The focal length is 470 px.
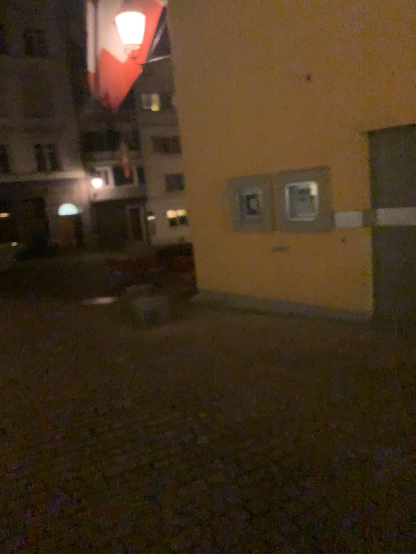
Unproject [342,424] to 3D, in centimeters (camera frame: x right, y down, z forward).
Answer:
(88, 100, 306)

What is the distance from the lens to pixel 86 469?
2.76m

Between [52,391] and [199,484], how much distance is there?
2049mm

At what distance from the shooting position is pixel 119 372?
4.42 meters

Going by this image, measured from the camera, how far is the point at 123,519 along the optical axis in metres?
2.29

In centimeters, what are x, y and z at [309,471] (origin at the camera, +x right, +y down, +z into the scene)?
(56, 110, 256)

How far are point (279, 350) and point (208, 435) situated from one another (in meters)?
1.79

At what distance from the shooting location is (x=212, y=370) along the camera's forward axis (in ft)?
14.1

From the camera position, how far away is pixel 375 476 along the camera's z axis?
2471 millimetres

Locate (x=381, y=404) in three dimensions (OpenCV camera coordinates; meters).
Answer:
(1.22, 0.94, 3.28)

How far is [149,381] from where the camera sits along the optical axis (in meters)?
4.13

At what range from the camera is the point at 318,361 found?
4.27 metres

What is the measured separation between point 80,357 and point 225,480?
2.86 meters

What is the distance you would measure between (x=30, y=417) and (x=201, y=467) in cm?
161

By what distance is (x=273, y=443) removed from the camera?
114 inches

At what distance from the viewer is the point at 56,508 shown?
95.3 inches
